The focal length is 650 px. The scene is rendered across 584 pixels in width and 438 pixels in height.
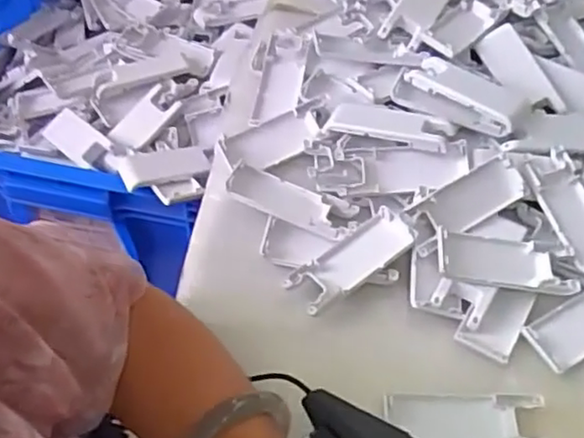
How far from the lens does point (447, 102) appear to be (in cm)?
54.7

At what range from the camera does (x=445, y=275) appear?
467 mm

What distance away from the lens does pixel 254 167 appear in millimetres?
533

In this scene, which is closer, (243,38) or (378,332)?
(378,332)

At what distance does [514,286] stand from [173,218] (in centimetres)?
30.9

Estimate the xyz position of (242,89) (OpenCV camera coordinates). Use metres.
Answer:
(-0.049, -0.128, 0.645)

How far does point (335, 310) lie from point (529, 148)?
0.695 feet

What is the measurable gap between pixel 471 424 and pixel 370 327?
93mm

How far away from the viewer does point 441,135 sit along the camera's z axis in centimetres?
52.0

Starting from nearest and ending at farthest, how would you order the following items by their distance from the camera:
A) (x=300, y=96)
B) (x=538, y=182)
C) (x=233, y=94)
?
(x=538, y=182)
(x=300, y=96)
(x=233, y=94)

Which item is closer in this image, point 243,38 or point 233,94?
point 233,94

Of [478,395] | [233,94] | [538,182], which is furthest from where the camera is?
[233,94]

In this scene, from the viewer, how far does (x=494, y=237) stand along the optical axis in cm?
48.9

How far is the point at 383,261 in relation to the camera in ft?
1.555

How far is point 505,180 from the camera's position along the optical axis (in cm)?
50.3

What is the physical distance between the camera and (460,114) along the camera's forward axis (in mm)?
541

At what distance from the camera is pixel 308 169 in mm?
533

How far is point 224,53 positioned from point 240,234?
275 millimetres

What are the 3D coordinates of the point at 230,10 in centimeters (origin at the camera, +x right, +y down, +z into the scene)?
(-7.4, -24.9, 77.9)

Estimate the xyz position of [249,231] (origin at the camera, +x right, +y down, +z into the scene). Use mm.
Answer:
(-33, 9, 504)

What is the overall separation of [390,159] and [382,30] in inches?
5.51

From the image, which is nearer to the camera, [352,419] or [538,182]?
[352,419]

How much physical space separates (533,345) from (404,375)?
0.308 feet
